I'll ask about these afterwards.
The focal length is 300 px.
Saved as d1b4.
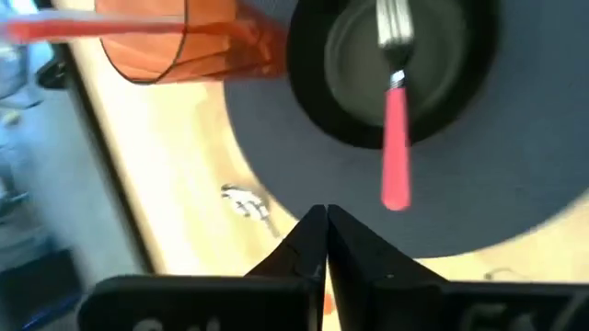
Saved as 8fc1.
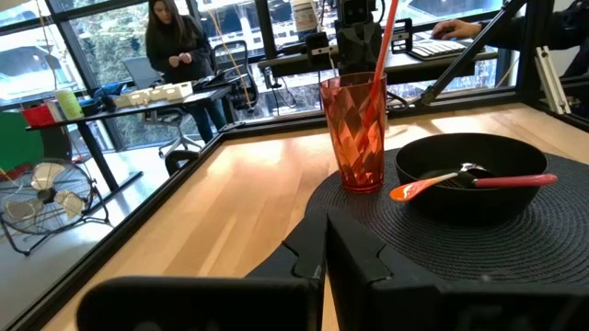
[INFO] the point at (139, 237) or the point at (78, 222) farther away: the point at (78, 222)
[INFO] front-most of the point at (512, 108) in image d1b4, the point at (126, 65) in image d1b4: the point at (126, 65) in image d1b4
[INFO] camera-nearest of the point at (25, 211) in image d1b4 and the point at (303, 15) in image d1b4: the point at (303, 15) in image d1b4
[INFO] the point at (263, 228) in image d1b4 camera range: 40.0 cm
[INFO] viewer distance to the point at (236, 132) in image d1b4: 39.0 cm
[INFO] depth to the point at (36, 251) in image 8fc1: 217.9 cm
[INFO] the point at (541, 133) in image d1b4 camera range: 24.1 cm
